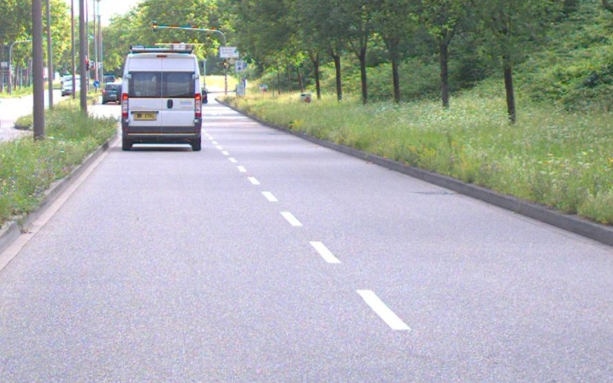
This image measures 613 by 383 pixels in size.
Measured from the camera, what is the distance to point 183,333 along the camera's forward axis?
15.1 metres

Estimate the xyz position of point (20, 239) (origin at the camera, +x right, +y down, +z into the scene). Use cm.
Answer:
(-260, 43, 2139)

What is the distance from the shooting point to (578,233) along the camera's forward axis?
83.8ft

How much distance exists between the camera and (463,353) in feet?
46.2

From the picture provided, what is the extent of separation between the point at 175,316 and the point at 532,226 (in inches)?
445

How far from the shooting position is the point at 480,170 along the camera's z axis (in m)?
37.8

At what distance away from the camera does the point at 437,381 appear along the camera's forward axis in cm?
1272

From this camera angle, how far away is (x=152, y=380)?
495 inches

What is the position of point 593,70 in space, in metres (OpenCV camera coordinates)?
(8.30, -3.48, 68.33)

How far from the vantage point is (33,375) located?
41.9 feet

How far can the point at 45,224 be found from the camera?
24.9 metres

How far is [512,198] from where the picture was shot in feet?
108

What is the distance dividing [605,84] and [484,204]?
32.6 m

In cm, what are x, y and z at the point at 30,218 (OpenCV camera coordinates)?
(-282, 27, 2415)

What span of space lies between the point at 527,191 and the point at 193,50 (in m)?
28.7
